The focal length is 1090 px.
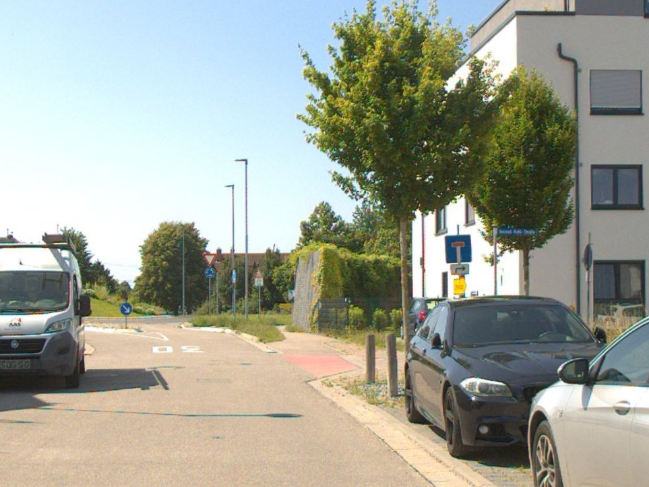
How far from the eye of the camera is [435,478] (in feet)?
30.2

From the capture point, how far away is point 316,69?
1839cm

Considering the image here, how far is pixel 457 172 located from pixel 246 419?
6.15 metres

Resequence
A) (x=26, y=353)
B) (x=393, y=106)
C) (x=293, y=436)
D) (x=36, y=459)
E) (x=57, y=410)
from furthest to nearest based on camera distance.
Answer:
(x=26, y=353) > (x=393, y=106) > (x=57, y=410) > (x=293, y=436) > (x=36, y=459)

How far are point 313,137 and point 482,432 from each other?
8252mm

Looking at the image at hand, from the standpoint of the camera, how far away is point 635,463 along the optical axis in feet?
19.6

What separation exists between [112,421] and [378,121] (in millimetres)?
5900

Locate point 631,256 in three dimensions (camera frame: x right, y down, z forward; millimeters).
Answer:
(9592, 404, 34575)

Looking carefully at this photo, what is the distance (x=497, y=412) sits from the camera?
387 inches

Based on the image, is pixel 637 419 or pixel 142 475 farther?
pixel 142 475

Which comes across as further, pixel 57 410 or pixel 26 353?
pixel 26 353

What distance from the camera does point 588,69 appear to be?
34.7 m

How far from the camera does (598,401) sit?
6.68m

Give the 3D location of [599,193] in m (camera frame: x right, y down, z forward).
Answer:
(9.88, -1.69, 39.79)

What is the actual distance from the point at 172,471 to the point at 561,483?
12.2ft

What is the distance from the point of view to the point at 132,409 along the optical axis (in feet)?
48.2

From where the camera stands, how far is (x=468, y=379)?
10.1 meters

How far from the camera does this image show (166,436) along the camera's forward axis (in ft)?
39.0

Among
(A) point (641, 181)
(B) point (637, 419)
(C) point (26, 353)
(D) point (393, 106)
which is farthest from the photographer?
(A) point (641, 181)

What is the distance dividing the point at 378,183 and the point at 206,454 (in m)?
8.34

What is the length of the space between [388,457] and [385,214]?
7.98 metres

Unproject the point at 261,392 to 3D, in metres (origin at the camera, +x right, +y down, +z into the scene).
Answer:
(-1.04, 2.32, 17.61)

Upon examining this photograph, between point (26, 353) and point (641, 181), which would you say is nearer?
point (26, 353)
